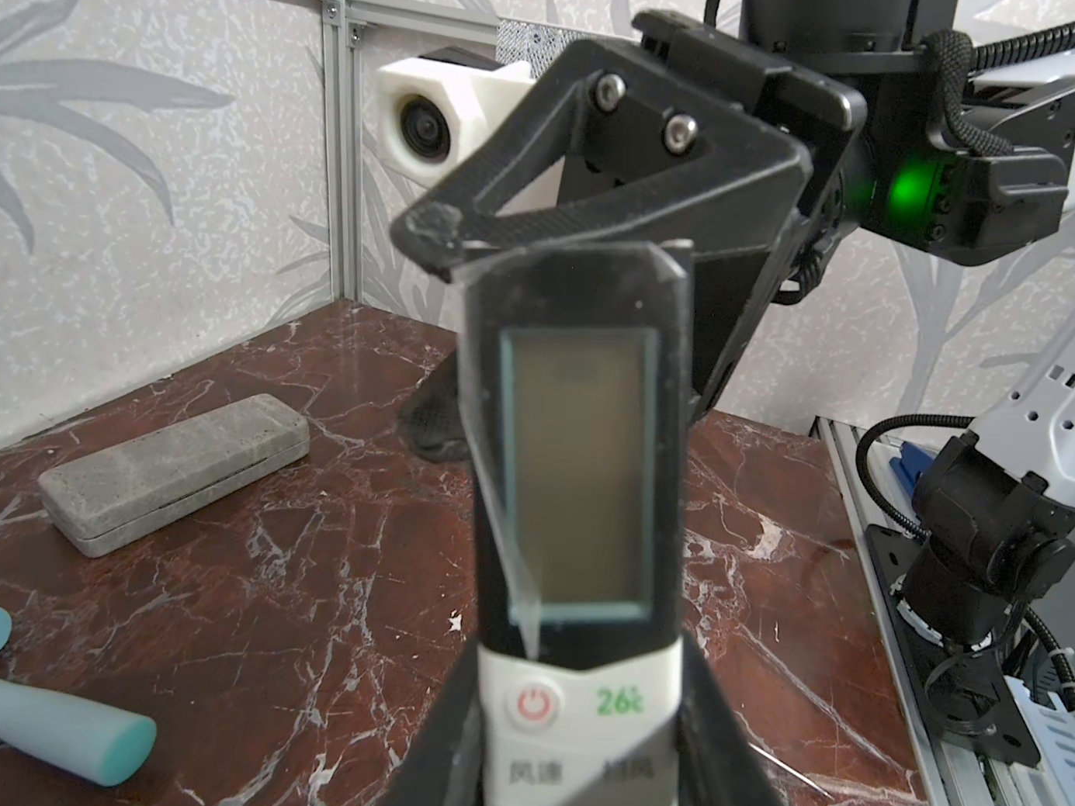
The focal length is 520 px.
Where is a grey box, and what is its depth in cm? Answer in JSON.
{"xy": [137, 485], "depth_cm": 36.5}
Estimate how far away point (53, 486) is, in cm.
35.0
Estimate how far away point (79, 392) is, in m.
0.498
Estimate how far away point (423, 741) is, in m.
0.068
